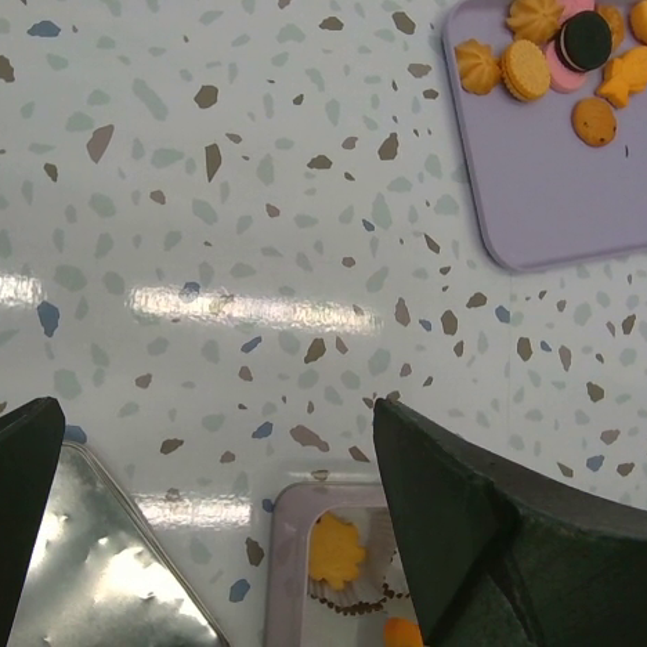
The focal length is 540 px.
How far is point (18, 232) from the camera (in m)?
0.33
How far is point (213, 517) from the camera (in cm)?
34.7
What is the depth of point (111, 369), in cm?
33.6
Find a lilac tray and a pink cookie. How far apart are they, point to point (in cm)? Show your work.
Lilac tray: at (560, 201), depth ≈ 43.8 cm
Pink cookie: at (566, 80), depth ≈ 44.0 cm
Offset in the image plane ≈ 10.0 cm
Depth offset = 44.0 − 43.8 = 0.2 cm
Distance = √(offset in the image plane² + depth offset²) = √(10.0² + 0.2²) = 10.0 cm
